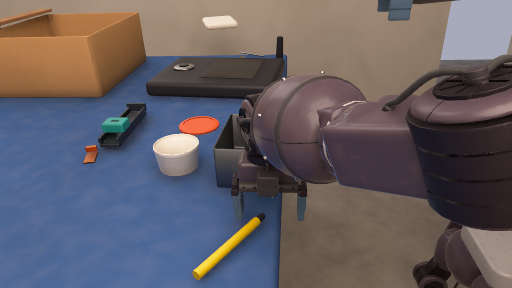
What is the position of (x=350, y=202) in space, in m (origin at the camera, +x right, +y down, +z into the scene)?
(0.478, 0.296, 1.953)

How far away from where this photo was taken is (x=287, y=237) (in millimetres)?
1741

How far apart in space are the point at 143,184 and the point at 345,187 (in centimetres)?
146.4

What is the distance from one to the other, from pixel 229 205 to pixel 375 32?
2.269 meters

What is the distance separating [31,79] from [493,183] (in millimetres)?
1367

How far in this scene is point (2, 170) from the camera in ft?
2.869

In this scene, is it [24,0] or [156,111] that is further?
[24,0]

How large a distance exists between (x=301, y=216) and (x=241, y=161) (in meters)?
0.142

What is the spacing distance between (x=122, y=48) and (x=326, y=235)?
3.804ft

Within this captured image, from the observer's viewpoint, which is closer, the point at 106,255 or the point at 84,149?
the point at 106,255

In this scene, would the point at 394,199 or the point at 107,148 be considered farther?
the point at 394,199

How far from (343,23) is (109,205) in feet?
7.472

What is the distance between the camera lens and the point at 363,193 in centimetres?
201.8

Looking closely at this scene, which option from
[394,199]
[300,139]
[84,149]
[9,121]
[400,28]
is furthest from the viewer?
[400,28]

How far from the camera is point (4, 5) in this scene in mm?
2757

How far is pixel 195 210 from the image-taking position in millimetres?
718

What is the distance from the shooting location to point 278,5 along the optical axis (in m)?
2.603

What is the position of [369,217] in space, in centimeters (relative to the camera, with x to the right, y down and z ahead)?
(54.2, 35.1, 184.4)

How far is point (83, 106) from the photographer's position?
120.8cm

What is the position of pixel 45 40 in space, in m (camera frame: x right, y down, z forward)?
(-0.651, -0.320, 1.193)

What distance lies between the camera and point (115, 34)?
1.359 m

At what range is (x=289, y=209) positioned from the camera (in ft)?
6.302

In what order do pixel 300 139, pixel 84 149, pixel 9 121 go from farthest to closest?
pixel 9 121
pixel 84 149
pixel 300 139
